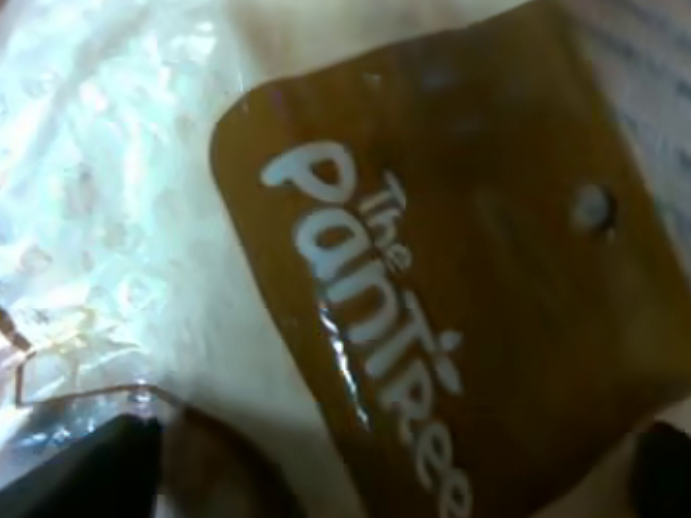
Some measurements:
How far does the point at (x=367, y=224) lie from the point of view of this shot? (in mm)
~78 mm

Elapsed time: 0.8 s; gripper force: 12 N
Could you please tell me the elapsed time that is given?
0.8 s

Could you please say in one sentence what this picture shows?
It is a close-up of a brown tag with a hole in it and the words "The PanTree" in pale lettering, lying by some shiny clear plastic.

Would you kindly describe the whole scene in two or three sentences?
A brown tag with rounded corners and pale lettering reading "The PanTree" lies at an angle across the view. Shiny, crinkled clear plastic is on the left, and a pale surface with blurry dark lines is at the upper right. Dark, out-of-focus shapes, probably parts of the gripper, show at the lower left and right edges.

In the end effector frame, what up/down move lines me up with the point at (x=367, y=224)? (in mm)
Up 38 mm

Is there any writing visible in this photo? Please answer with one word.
Yes

